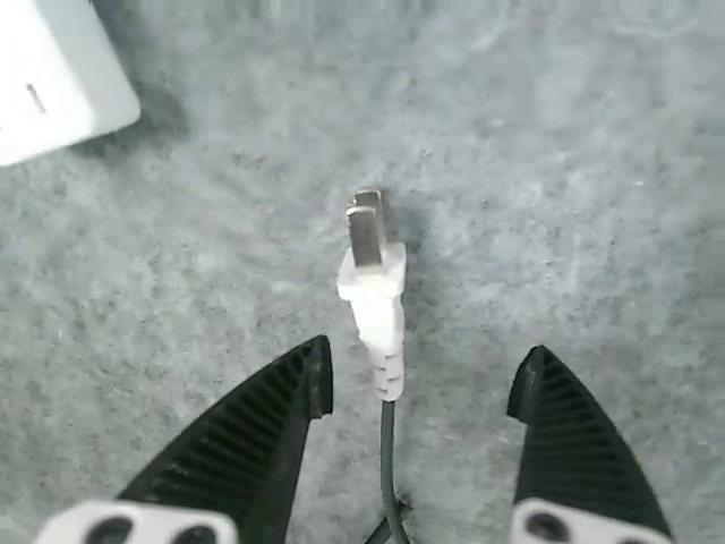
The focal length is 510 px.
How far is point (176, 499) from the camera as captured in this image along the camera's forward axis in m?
0.079

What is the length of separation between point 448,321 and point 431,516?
0.077 meters

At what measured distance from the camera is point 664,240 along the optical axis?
114mm

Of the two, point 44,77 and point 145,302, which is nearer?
point 44,77

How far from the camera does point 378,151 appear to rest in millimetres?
115

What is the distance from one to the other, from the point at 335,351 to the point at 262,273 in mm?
30

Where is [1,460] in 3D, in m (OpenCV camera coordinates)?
(-0.138, 0.070, 0.189)

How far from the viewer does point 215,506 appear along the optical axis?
79 mm

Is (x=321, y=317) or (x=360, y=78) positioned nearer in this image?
(x=360, y=78)

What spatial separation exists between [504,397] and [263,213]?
0.270ft

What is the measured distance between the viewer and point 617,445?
0.090 metres

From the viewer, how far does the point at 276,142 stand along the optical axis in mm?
117

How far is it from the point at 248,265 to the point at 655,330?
0.103 meters

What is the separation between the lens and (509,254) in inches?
4.80

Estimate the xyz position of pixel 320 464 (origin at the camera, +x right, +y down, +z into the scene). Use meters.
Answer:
(-0.017, 0.062, 0.166)

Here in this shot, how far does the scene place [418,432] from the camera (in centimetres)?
15.3

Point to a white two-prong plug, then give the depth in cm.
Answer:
[374,289], 11.2 cm

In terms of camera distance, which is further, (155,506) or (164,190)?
(164,190)
